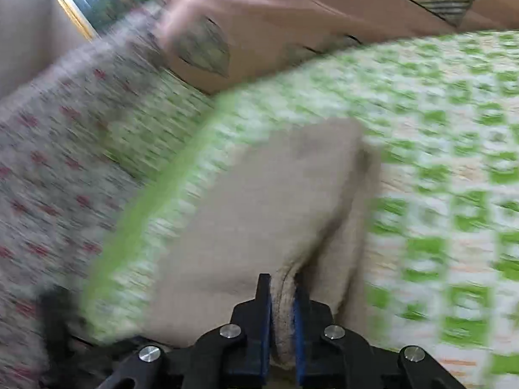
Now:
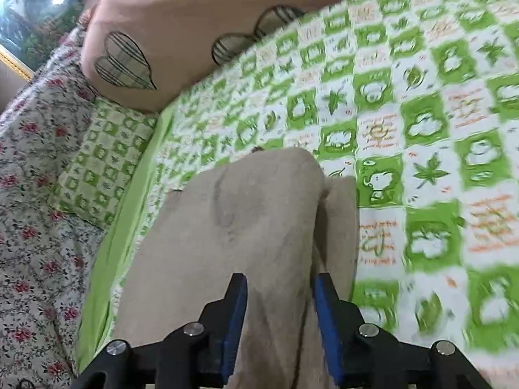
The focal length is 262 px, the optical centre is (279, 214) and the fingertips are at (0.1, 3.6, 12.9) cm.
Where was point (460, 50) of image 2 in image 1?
[464, 86]
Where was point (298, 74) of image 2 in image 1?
[355, 87]
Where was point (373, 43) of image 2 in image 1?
[411, 75]
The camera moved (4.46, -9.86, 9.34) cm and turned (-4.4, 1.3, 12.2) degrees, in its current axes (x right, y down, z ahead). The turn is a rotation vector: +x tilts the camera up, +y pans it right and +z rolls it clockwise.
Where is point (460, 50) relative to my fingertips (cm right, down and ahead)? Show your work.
Match in image 1: (464, 86)
Lens distortion: too large to triangulate
Depth ≈ 15.0 cm
Right of the camera ≈ 15.5 cm
Down from the camera ≈ -14.0 cm
Offset = (right, down, depth) - fingertips = (15.5, -14.0, 15.0) - (0.1, 3.6, 12.9) = (15.4, -17.6, 2.1) cm
Between the fingers? no
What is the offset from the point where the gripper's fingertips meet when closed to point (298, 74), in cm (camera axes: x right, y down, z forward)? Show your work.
Match in image 1: (355, 87)
Lens distortion: too large to triangulate
Depth ≈ 28.5 cm
Right of the camera ≈ 2.3 cm
Down from the camera ≈ -16.9 cm
Offset = (right, down, depth) - fingertips = (2.3, -16.9, 28.5) - (0.1, 3.6, 12.9) = (2.2, -20.5, 15.6) cm
Between the fingers? no
